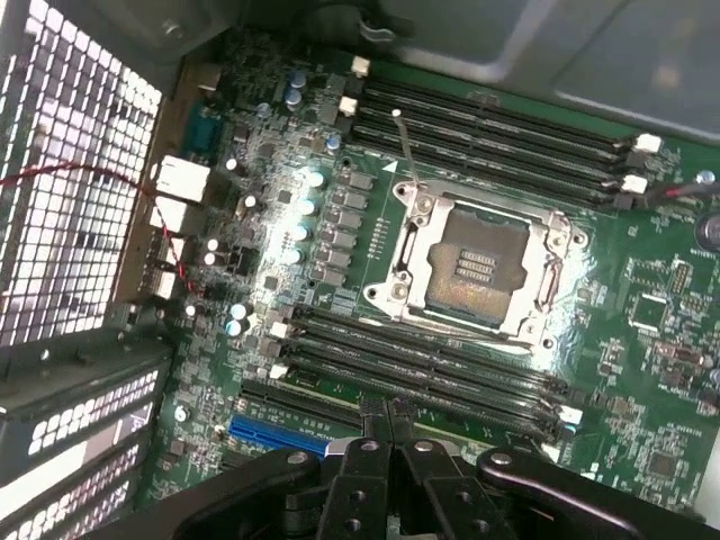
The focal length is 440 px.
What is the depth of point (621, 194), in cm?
21.2
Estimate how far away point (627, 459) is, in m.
0.230
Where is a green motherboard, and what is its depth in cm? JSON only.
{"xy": [543, 321], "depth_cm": 22.9}
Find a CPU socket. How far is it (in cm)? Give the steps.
Position in the image: (474, 275)
Edges: (396, 244), (556, 287)
Size in the image = sqrt((556 - 396)^2 + (287 - 244)^2) = 166 px
Real size: about 8.5 cm
Depth = focal length * real size / size in the image = 440 * 8.5 / 166 = 22.5 cm
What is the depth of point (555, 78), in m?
0.211
